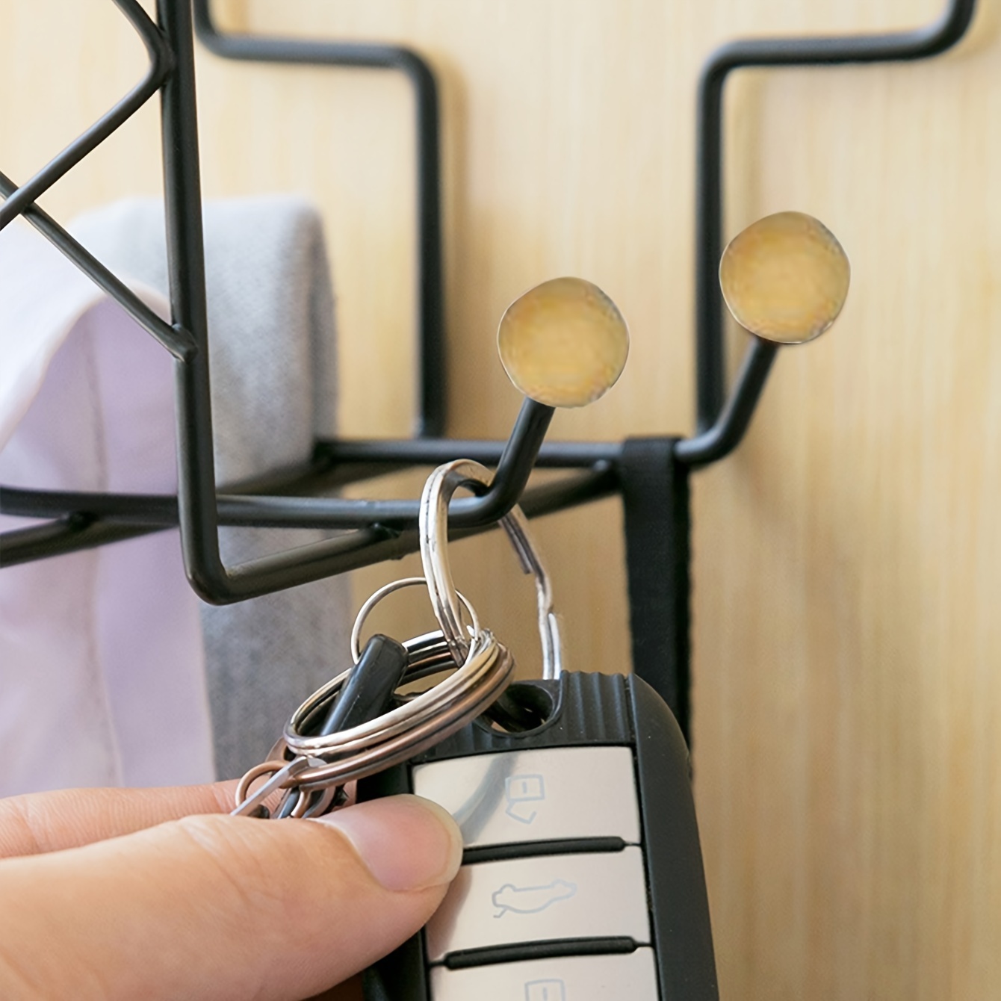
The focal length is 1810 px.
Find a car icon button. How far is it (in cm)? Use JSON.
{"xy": [541, 901], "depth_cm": 17.7}
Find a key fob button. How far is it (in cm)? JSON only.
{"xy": [535, 795], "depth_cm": 18.1}
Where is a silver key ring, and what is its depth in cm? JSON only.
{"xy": [442, 568], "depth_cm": 18.5}
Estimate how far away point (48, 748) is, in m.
0.236
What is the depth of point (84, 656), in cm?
23.9
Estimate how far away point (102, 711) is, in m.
0.240
